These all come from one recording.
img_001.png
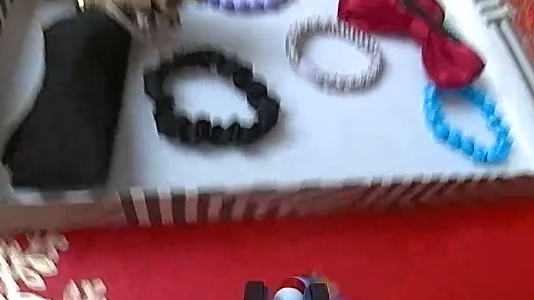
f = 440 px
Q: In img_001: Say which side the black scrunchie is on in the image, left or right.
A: Left
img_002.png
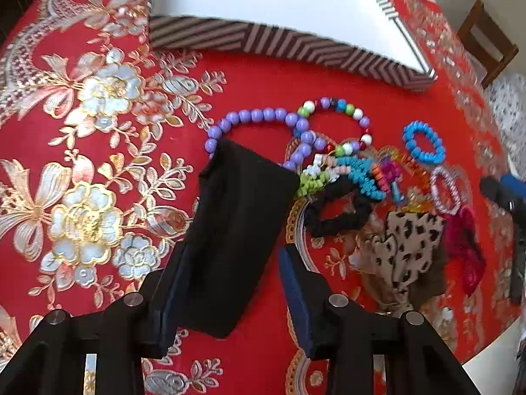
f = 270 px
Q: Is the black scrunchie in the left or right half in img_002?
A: Right
